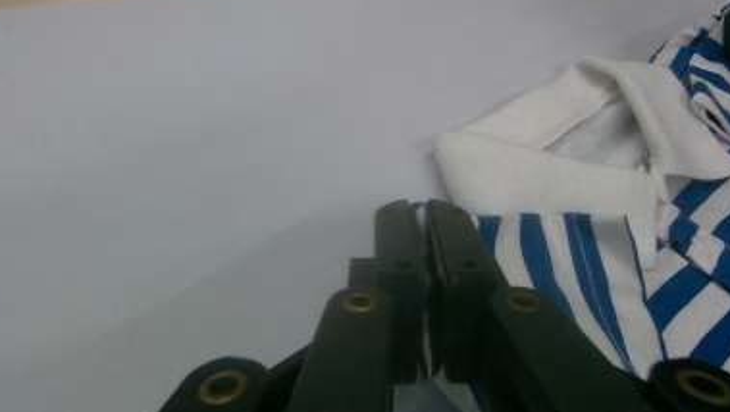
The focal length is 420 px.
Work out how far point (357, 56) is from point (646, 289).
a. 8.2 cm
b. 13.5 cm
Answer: b
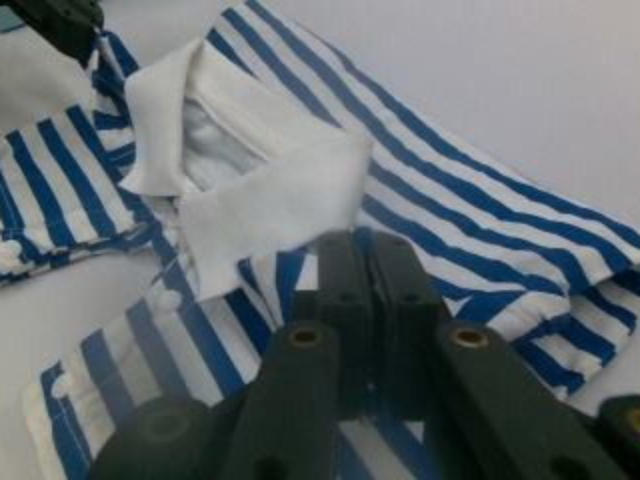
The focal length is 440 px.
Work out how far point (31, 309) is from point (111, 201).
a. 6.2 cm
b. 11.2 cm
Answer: a
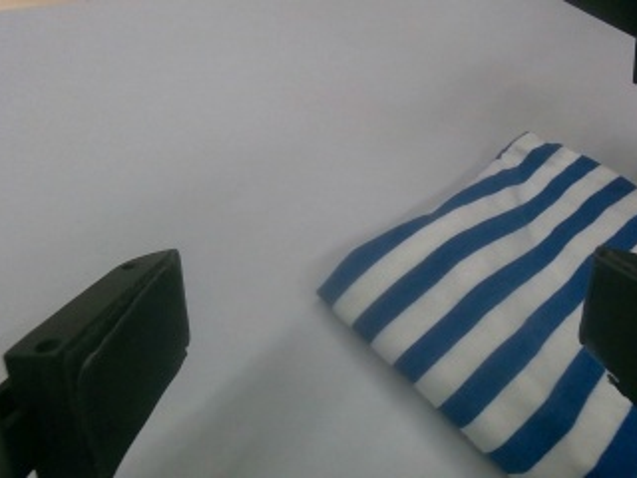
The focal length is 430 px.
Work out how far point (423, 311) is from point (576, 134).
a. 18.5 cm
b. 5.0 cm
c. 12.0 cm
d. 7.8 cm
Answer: a
